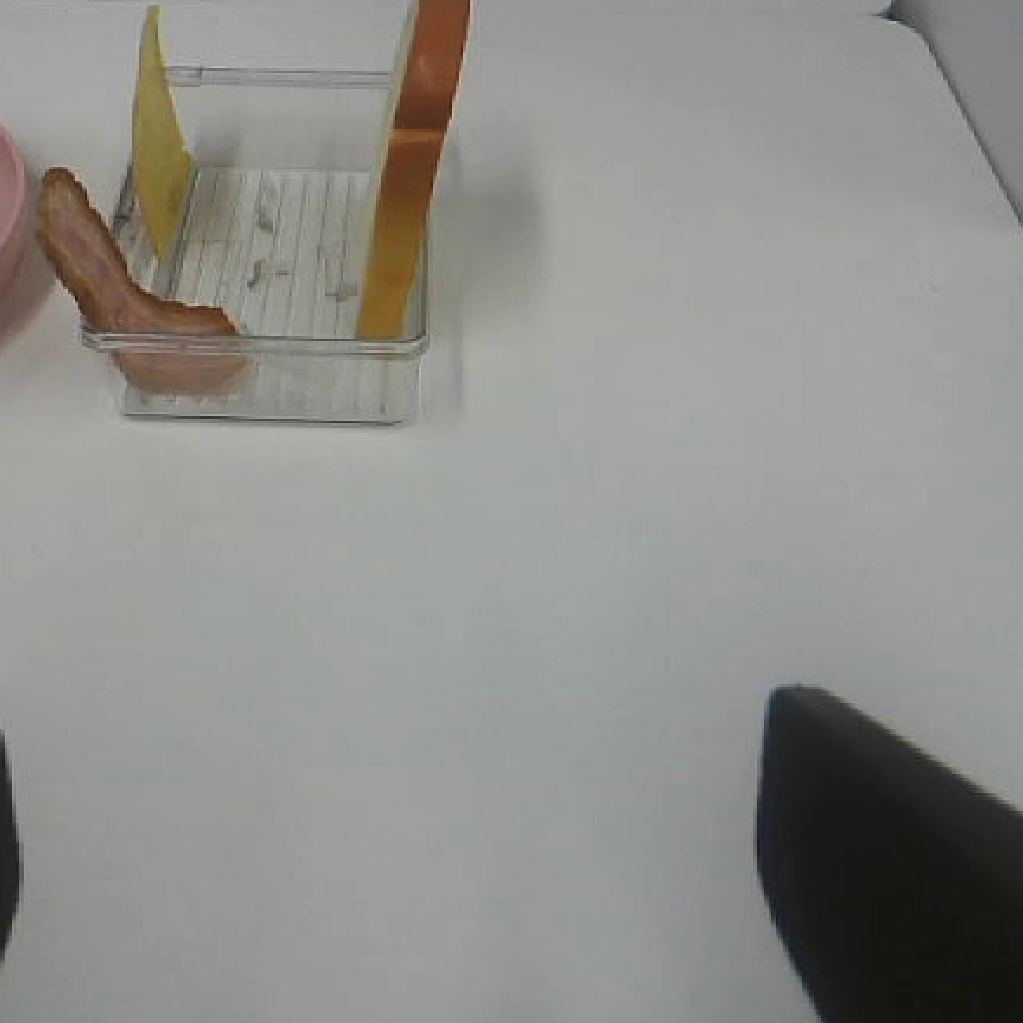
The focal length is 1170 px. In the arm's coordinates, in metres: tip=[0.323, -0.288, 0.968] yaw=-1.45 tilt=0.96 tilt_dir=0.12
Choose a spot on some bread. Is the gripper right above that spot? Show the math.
Bread: at (412, 161)
Spot straight below the gripper: below the image
Error right in the image ≈ 0.022 m
Error up in the image ≈ 0.298 m
Image right, in the arm's axes = (cos(yaw), sin(yaw)) = (cos(-1.45), sin(-1.45)) = (0.121, -0.993)
Image up, in the arm's axes = (-sin(yaw), cos(yaw)) = (0.993, 0.121)
Move = error right * image right + error up * image up = 0.022 * (0.121, -0.993) + 0.298 * (0.993, 0.121) = (0.299, 0.014) m
Target = tip + move = (0.323, -0.288) + (0.299, 0.014) = (0.622, -0.274) m
Length of the move = sqrt(0.299^2 + 0.014^2) = 0.299 m
Lined up (within 0.02 m)? 0.299 >= 0.02, so no
